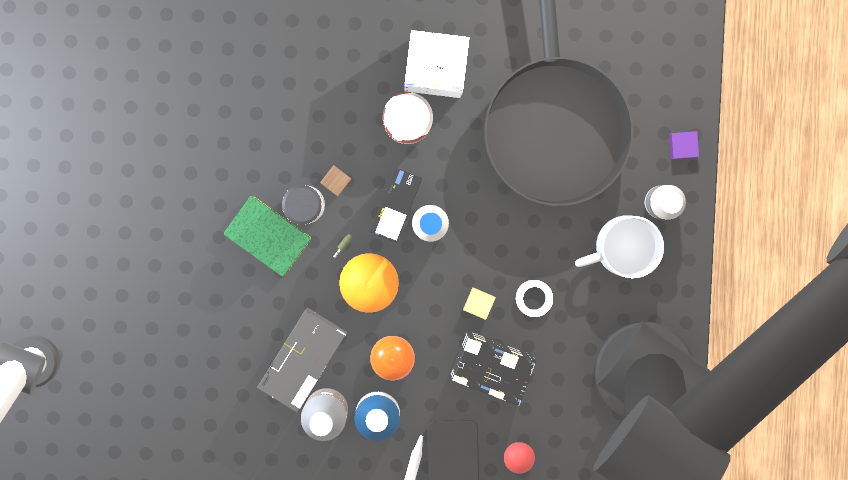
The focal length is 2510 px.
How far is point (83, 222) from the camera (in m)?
3.467
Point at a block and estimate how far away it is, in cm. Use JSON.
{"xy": [335, 180], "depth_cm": 343.7}
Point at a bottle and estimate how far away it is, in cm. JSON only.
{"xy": [665, 202], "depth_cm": 333.7}
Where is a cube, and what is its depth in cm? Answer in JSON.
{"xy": [479, 303], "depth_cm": 343.9}
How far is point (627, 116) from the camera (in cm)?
337.9
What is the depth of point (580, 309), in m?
3.473
